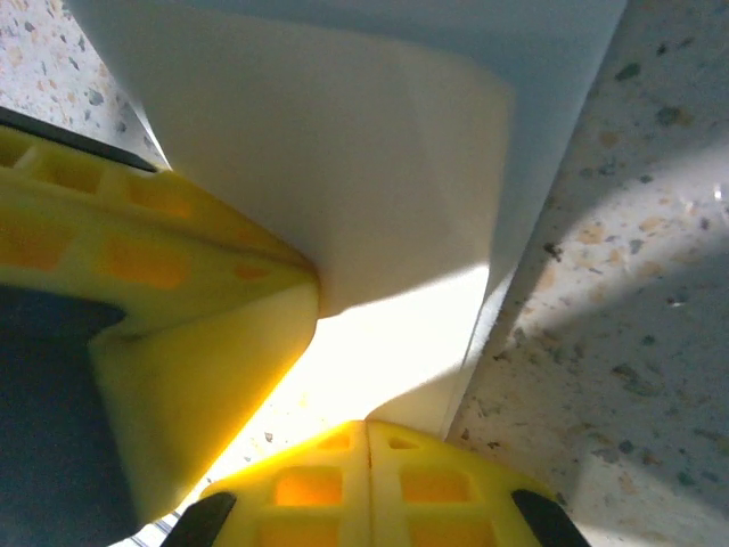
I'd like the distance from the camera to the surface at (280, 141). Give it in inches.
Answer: 2.8
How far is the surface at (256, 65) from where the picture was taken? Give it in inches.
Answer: 2.6
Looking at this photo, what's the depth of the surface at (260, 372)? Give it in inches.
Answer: 2.7
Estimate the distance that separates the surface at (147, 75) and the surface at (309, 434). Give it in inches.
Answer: 3.2
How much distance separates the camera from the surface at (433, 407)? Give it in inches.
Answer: 3.2
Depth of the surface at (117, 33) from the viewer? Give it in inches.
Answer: 3.0
